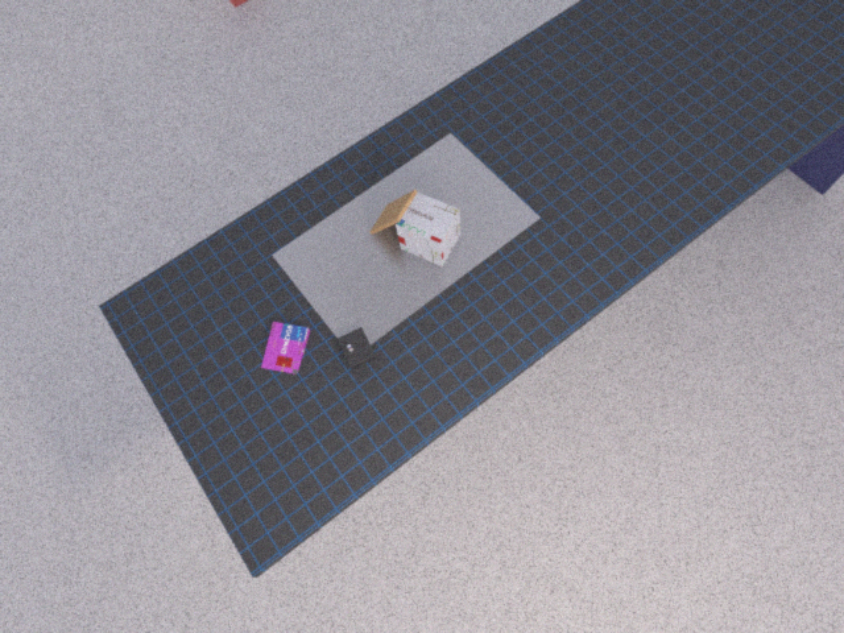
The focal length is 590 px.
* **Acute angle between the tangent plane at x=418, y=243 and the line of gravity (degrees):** 0
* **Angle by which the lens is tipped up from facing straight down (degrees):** 23
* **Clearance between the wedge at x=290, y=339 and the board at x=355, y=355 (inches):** 2.3
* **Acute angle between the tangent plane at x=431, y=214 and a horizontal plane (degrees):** 0
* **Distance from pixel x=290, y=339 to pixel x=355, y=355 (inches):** 5.0
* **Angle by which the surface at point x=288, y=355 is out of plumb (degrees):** 81
